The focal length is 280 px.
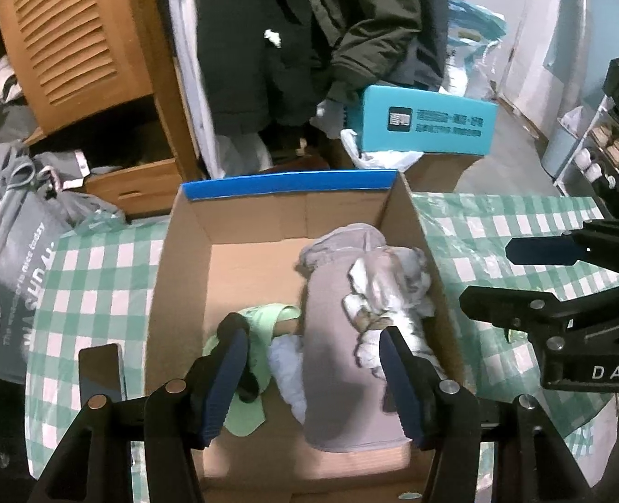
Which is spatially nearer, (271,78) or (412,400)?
(412,400)

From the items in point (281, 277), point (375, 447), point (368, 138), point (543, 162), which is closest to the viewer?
point (375, 447)

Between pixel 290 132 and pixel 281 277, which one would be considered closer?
pixel 281 277

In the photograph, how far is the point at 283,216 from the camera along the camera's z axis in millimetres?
317

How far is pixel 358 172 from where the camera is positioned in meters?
0.27

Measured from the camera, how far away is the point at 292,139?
33.43 inches

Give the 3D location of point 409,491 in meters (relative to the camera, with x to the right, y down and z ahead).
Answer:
(0.092, 0.220, 0.178)

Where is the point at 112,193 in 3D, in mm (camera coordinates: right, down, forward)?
(-609, -182, 713)

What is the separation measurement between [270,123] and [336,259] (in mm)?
402

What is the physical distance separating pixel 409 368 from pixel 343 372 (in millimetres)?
131

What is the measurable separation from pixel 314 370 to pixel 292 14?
21.75 inches

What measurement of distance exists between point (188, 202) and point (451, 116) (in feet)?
1.75

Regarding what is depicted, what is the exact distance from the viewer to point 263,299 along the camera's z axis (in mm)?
316

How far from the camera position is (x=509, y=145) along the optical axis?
1154 mm

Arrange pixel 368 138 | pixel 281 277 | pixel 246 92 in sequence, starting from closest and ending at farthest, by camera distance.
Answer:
pixel 281 277 → pixel 246 92 → pixel 368 138

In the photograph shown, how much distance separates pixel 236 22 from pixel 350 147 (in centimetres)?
33.1

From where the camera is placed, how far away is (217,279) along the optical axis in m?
0.33

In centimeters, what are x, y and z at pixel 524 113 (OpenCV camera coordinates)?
(141.1, -91.6, 129.5)

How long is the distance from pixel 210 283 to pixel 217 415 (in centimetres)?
26.8

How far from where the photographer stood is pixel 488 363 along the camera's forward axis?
268mm

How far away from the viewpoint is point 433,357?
179 millimetres

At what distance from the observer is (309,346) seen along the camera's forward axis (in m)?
0.22

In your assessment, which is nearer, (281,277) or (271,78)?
(281,277)
